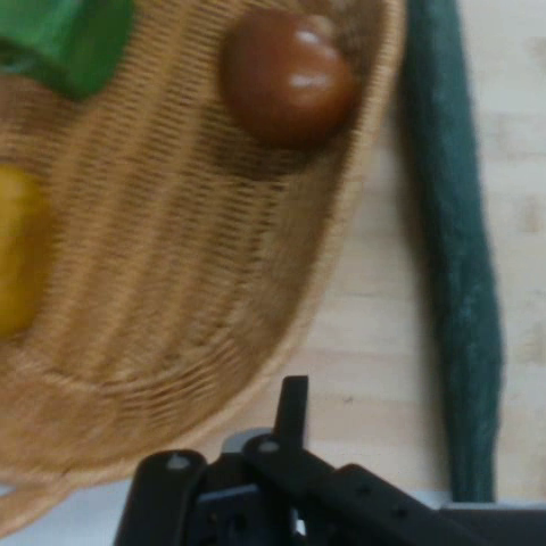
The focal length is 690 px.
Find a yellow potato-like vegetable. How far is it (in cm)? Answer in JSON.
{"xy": [16, 241], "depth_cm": 35.1}
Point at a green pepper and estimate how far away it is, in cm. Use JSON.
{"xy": [66, 44], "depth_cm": 35.9}
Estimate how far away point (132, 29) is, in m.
0.406
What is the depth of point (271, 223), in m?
0.387
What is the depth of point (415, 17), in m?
0.371
